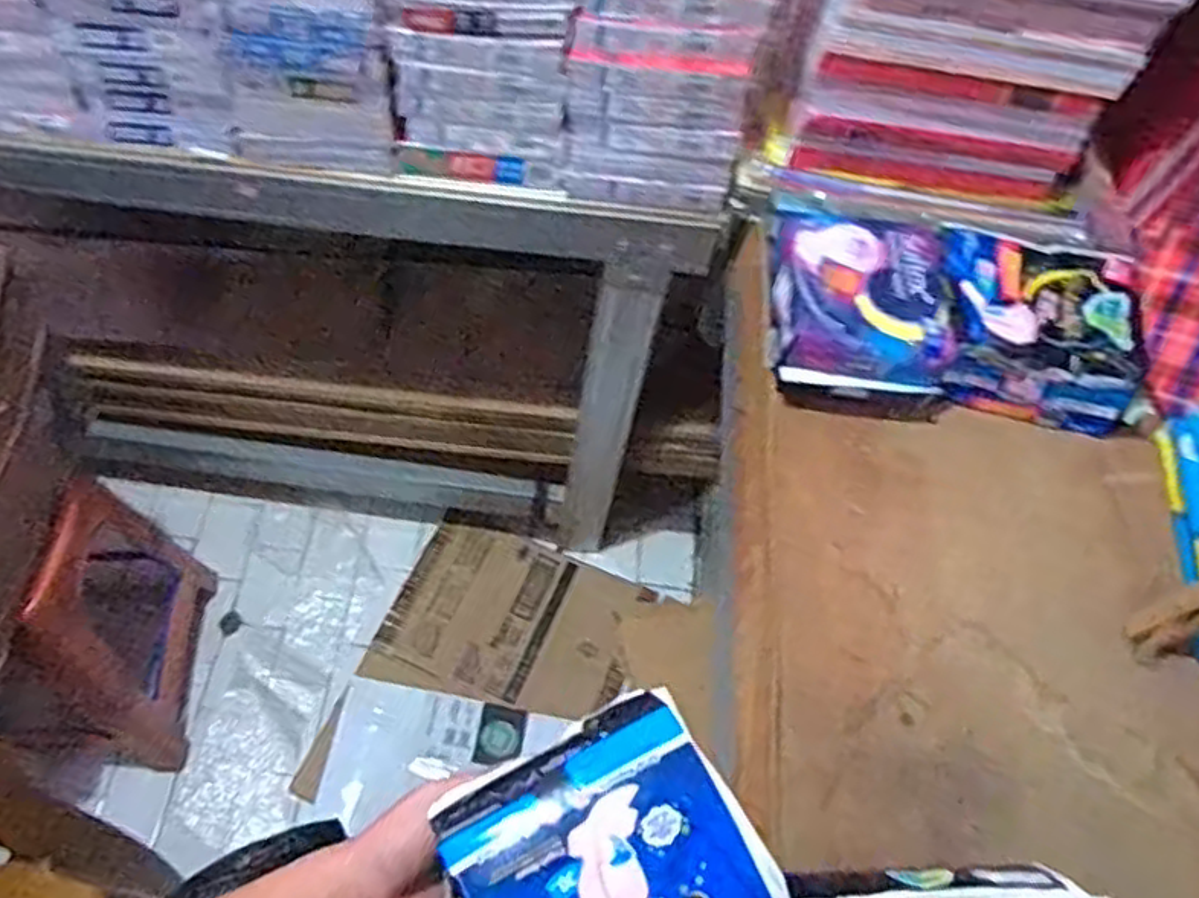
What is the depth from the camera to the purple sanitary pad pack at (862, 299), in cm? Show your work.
Edges: (862, 219), (862, 404)
Physical size parallel to the image plane ≈ 17.0 cm
Apparent size = 404 − 219 = 185 px
Focal length ≈ 910 px
Depth = focal length × physical size ÷ apparent size = 910 × 17.0 ÷ 185 = 83.6 cm
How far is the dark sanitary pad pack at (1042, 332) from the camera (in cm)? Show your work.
Edges: (946, 230), (1127, 426)
Physical size parallel to the image plane ≈ 24.4 cm
Apparent size = √((1127 − 946)² + (426 − 230)²) = 267 px
Depth = focal length × physical size ÷ apparent size = 910 × 24.4 ÷ 267 = 83.2 cm
